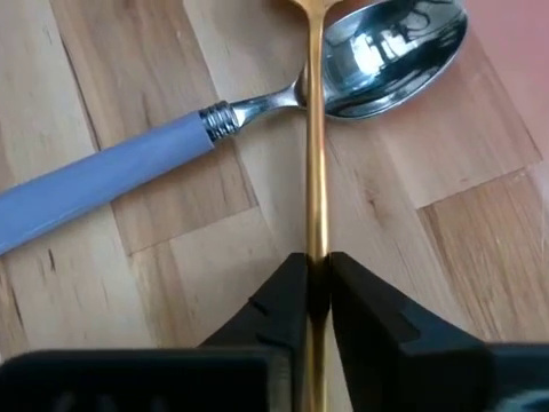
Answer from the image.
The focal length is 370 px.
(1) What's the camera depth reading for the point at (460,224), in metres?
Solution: Roughly 0.112 meters from the viewpoint.
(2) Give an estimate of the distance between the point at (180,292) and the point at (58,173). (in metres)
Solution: I'd say 0.052 meters.
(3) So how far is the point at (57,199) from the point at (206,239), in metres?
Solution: They're about 0.046 meters apart.
